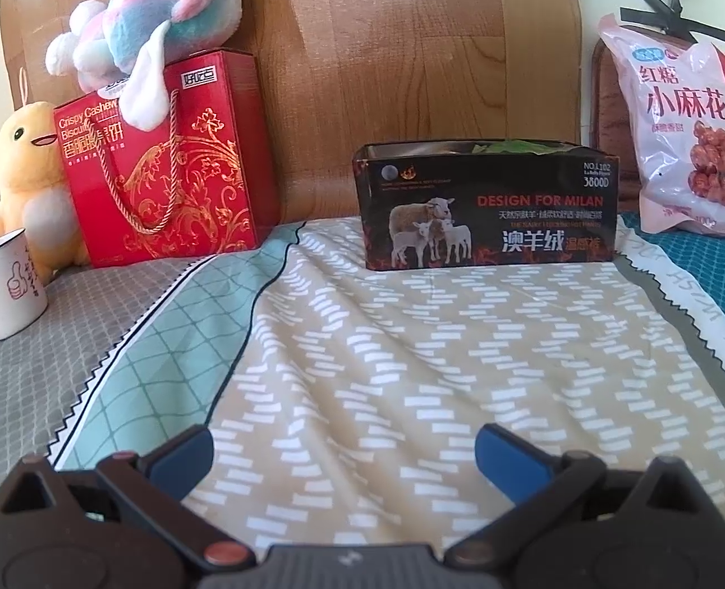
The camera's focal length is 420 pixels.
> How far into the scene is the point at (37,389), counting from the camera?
8.3 inches
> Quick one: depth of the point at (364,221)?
11.7 inches
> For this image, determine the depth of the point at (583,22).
13.6 inches
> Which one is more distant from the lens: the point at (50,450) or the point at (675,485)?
the point at (50,450)
